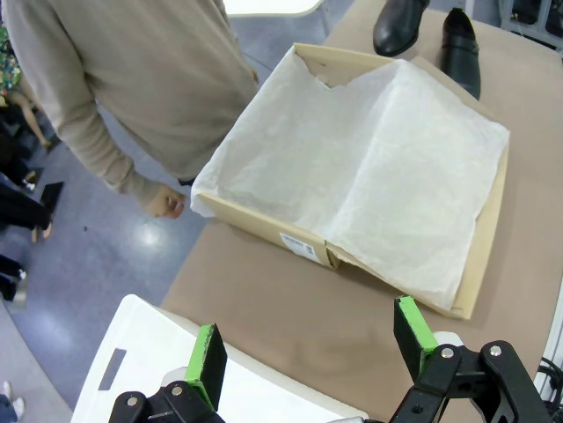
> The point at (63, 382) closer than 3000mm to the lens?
Yes
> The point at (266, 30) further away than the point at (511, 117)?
Yes
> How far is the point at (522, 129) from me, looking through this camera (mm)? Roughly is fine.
476mm
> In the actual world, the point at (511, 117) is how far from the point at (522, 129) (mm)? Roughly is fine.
33mm
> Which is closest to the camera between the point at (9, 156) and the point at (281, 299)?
The point at (281, 299)
